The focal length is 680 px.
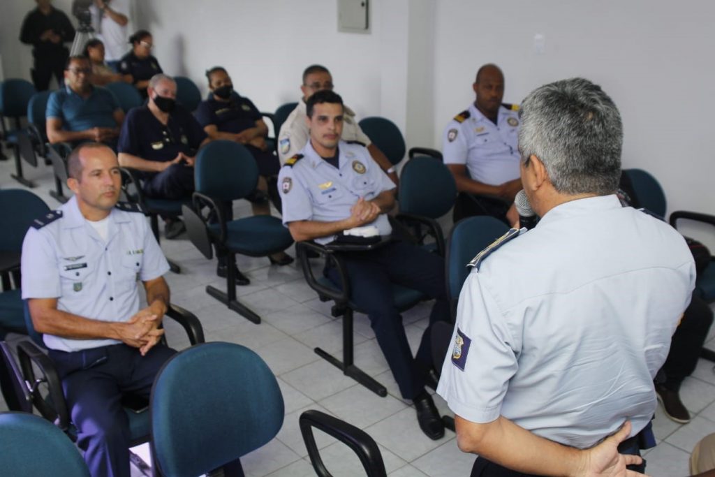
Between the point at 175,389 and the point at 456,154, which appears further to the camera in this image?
the point at 456,154

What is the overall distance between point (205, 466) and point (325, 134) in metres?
1.99

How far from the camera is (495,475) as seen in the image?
1524 millimetres

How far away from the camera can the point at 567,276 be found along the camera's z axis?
1.23m

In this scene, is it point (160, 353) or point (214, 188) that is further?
point (214, 188)

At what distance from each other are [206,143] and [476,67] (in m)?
1.97

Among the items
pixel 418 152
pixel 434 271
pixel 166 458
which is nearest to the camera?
pixel 166 458

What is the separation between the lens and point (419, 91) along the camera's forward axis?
5137 mm

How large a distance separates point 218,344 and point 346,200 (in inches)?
66.0

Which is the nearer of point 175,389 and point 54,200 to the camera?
point 175,389

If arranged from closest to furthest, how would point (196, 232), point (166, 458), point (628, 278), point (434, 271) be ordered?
point (628, 278) → point (166, 458) → point (434, 271) → point (196, 232)

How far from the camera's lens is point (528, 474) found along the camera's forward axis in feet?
4.81

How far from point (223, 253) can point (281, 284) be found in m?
0.54

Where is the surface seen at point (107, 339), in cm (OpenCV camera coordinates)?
(-93, 38, 255)

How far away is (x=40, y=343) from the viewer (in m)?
2.60

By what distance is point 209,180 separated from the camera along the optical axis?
4.19 meters

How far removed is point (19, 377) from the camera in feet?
8.28

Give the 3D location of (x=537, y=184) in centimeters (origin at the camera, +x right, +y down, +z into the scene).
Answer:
(34, -10, 130)

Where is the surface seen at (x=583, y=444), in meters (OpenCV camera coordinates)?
(0.46, 0.42, 1.39)

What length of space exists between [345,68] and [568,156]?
187 inches

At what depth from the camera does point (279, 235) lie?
402 centimetres

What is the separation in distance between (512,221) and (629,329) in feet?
6.99

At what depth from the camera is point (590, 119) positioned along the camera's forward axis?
124 centimetres
